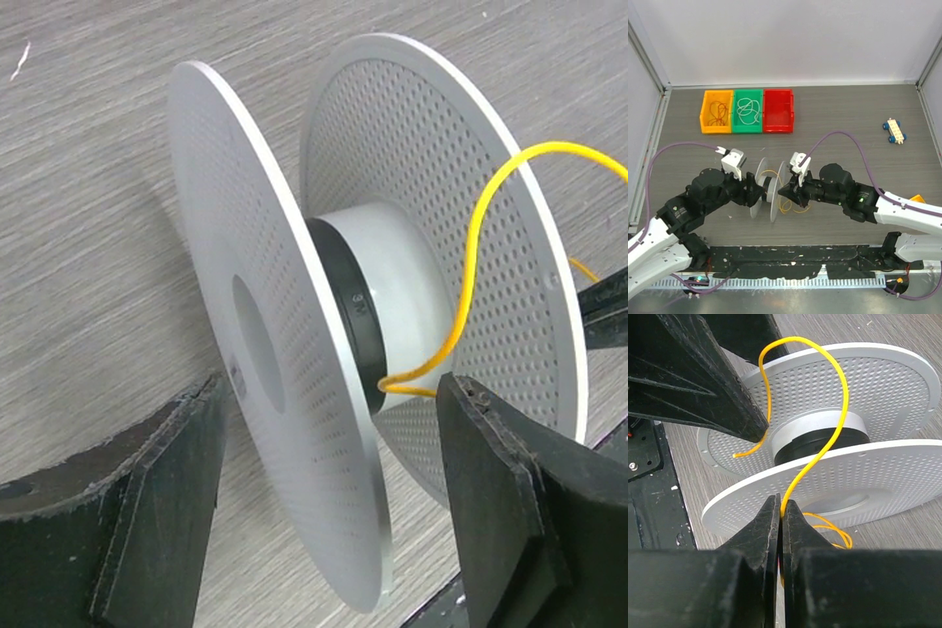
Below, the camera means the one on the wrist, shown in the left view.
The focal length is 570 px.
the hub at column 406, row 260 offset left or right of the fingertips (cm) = right: 2.1
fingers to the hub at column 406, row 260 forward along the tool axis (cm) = 5.3
